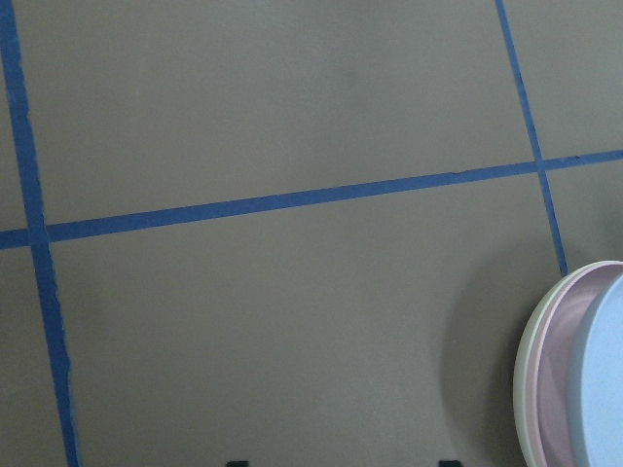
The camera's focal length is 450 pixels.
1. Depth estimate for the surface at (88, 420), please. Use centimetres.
The depth is 25.3 centimetres.
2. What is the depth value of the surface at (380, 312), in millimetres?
About 330 millimetres from the camera.
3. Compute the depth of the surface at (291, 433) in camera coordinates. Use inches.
I'd estimate 11.6 inches.
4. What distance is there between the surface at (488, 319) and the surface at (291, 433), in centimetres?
About 18.2 centimetres, straight-line.
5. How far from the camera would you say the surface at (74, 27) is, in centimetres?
It's about 27.7 centimetres away.
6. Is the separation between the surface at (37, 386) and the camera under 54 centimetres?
Yes
